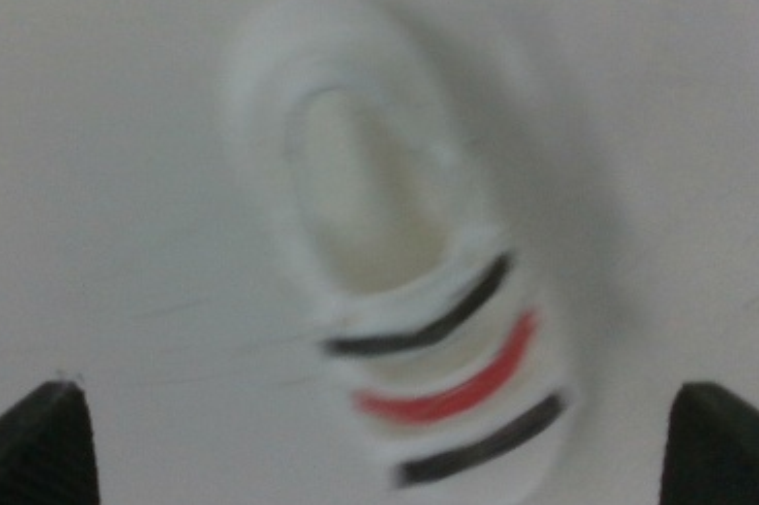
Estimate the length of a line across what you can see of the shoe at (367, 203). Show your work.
Real size ≈ 13.8 cm
Opposite edges: (270, 8), (517, 502)
Size in the image = √((517 - 270)² + (502 - 8)²) = 552 px
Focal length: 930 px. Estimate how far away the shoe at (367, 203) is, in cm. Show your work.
Distance from the camera = focal length · real size / size in the image = 930 · 13.8 / 552 = 23.2 cm
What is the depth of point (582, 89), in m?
0.218
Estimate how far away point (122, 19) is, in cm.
21.1
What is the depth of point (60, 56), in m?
0.212
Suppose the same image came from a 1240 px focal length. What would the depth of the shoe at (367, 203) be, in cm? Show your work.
Distance from the camera = focal length · real size / size in the image = 1240 · 13.8 / 552 = 31.0 cm
